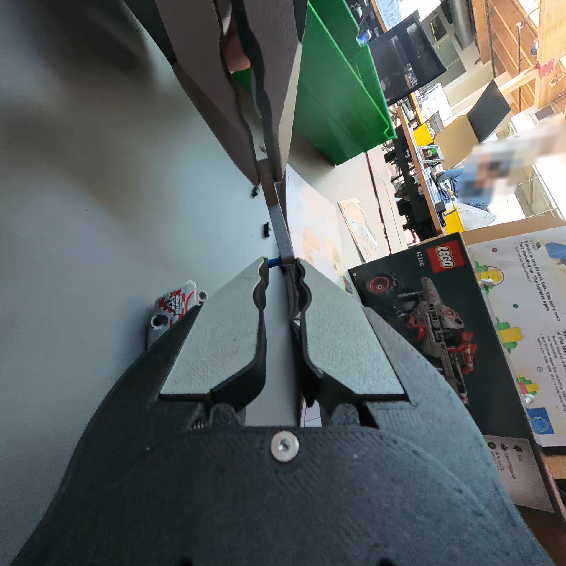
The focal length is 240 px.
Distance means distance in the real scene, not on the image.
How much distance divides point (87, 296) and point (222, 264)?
9.0 cm

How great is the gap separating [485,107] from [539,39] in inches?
204.21

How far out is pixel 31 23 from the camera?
141mm

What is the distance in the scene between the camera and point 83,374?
0.115m

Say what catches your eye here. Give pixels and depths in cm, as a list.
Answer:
- green bin (333,100): 30.8 cm

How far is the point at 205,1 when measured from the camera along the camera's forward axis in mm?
104

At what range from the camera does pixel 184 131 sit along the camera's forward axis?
0.203m

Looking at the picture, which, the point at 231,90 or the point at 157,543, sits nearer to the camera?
the point at 157,543

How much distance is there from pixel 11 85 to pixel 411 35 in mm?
1843

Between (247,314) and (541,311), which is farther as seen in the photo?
(541,311)

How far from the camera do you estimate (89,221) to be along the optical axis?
13.5 cm

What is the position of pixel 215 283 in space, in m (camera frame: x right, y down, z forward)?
(-0.052, 0.000, 0.184)

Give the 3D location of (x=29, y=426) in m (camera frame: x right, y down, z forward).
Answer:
(-0.106, 0.060, 0.099)

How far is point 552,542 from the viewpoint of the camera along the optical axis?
21.5 cm

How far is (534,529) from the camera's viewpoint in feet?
0.698

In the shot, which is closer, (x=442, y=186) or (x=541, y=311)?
(x=541, y=311)

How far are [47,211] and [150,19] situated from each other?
102mm

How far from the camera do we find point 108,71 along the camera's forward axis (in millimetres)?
168
